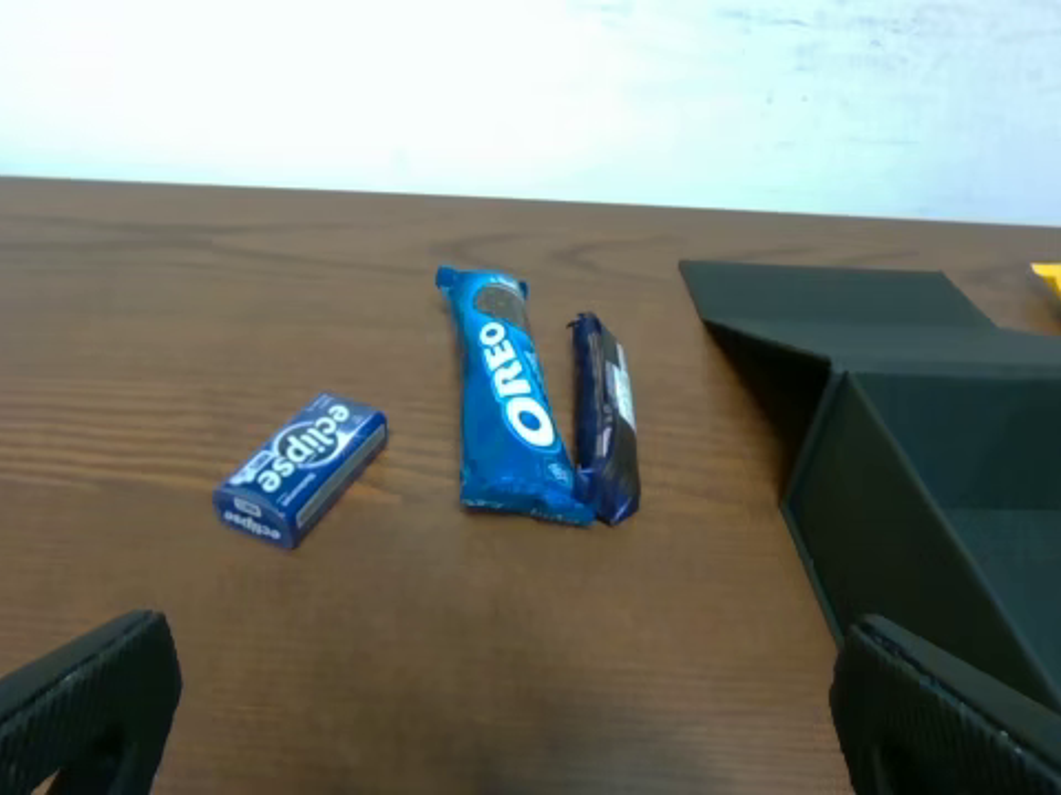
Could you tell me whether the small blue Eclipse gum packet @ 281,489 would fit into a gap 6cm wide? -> yes
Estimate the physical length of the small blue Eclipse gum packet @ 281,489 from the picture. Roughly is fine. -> 8cm
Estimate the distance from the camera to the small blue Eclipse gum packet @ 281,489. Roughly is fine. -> 30cm
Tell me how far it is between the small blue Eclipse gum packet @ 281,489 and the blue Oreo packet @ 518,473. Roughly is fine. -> 10cm
